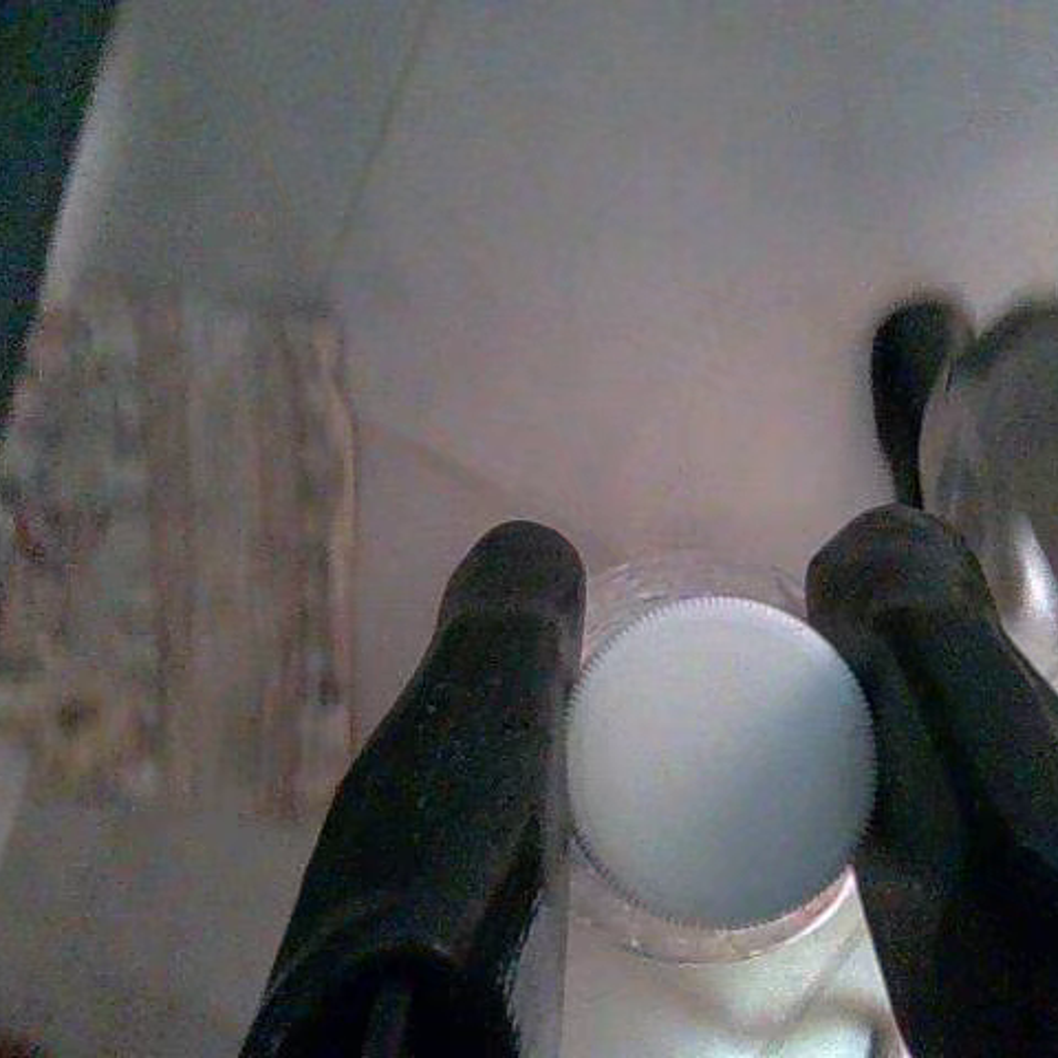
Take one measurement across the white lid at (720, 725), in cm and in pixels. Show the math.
Actual size: about 2.7 cm
Edges: (720, 598), (720, 926)
Apparent size = 926 - 598 = 328 px
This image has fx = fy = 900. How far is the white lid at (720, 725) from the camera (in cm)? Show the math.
Distance from the camera = focal length * actual size / apparent size = 900 * 2.7 / 328 = 7.4 cm
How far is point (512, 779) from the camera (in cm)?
6.1
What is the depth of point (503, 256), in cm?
58.6
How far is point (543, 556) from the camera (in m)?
0.091
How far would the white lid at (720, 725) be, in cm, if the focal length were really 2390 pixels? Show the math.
Distance from the camera = focal length * actual size / apparent size = 2390 * 2.7 / 328 = 19.7 cm
